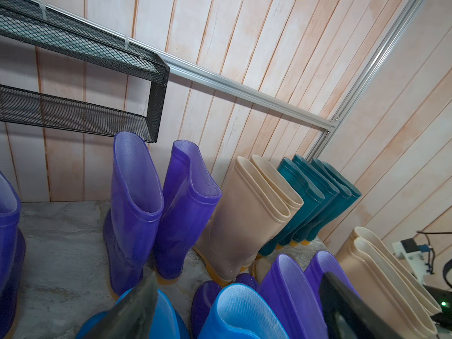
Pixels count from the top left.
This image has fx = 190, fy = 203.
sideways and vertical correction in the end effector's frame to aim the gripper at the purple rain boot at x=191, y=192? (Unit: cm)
6.9cm left and 6.2cm down
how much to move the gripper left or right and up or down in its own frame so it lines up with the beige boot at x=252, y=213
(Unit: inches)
1.0in right and 5.4in down
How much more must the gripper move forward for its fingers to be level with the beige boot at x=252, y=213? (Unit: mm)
226mm
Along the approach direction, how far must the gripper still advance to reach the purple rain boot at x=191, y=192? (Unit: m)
0.176m
